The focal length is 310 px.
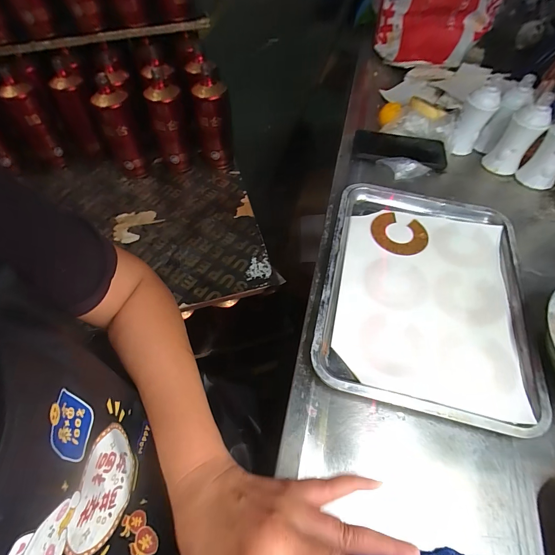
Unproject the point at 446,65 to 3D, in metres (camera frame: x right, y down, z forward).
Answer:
(0.409, -0.511, 0.852)

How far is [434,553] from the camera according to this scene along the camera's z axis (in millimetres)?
264

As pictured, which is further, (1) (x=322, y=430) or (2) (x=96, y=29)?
(2) (x=96, y=29)

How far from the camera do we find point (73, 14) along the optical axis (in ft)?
2.478

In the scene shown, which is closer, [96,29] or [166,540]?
[166,540]

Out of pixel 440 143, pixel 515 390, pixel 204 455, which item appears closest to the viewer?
pixel 204 455

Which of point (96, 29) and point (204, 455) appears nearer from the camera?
point (204, 455)

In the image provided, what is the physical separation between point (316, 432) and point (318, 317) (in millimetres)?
130

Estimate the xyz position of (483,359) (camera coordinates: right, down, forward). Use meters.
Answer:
(0.241, 0.099, 0.376)

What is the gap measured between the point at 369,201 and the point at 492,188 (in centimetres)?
25.9

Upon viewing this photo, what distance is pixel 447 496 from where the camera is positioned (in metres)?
0.297

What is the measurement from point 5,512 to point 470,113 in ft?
2.554

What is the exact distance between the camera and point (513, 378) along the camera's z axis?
363 mm

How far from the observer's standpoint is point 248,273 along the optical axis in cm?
61.7

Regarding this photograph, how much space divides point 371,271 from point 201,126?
0.545m

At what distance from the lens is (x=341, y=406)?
0.336 m

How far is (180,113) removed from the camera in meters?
0.740

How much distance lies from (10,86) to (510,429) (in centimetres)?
108.0

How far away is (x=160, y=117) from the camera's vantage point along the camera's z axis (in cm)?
67.1

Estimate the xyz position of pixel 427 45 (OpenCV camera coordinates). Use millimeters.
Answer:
(357, -550, 838)

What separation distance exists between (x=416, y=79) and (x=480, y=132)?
0.856 feet

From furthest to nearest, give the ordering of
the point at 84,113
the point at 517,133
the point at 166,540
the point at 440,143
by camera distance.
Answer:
the point at 84,113 → the point at 440,143 → the point at 517,133 → the point at 166,540

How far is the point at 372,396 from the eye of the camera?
327mm
